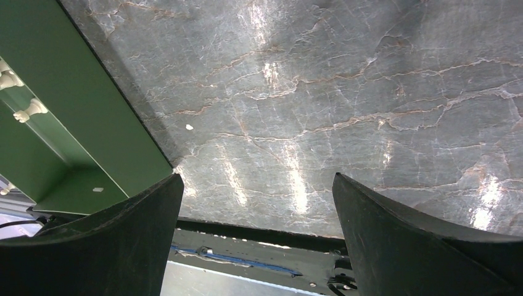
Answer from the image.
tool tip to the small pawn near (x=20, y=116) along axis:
11.2 cm
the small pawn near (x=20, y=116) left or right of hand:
left
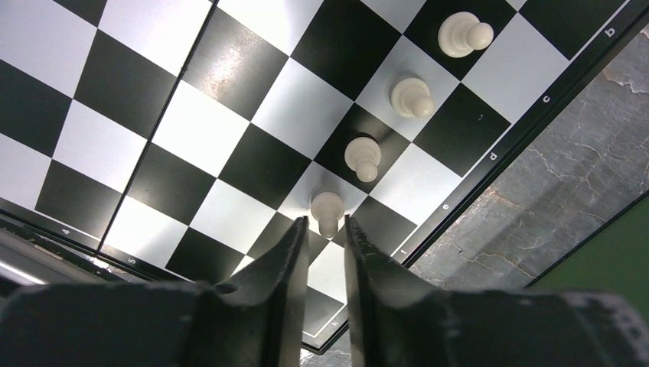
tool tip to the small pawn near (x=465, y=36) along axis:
3.4 cm
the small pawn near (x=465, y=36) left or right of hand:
right
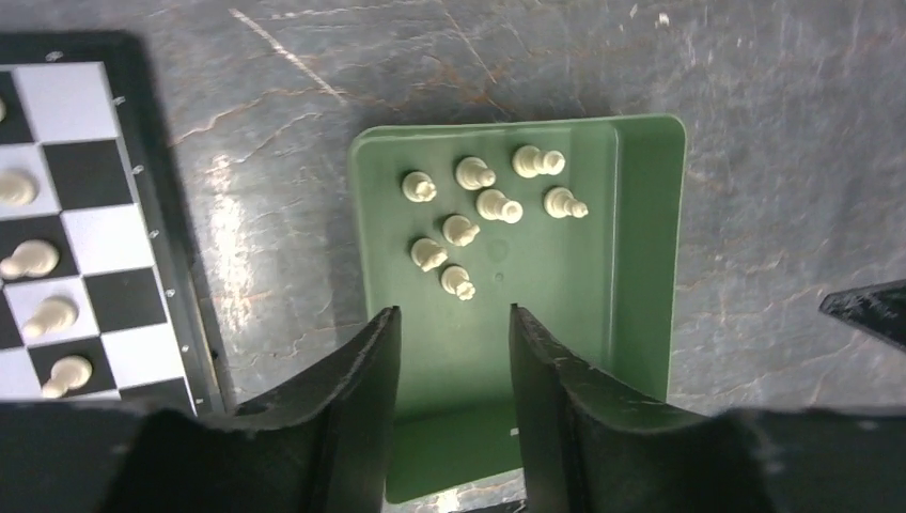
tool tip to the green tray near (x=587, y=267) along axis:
12.0 cm
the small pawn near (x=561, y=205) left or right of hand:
right
